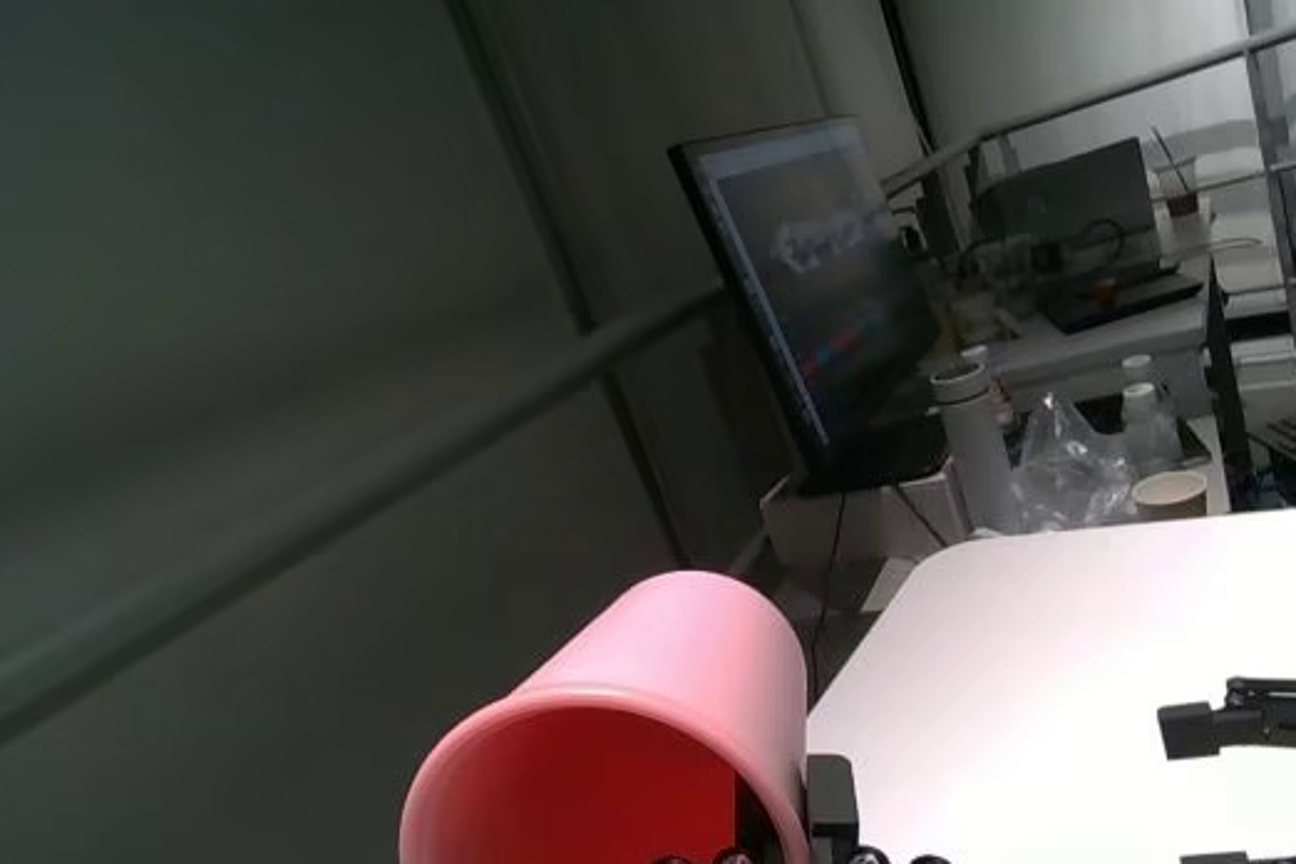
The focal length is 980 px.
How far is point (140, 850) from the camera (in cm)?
74.6
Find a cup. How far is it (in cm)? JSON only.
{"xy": [1178, 492], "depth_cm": 97.8}
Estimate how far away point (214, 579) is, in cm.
61.5
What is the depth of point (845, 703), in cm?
65.9
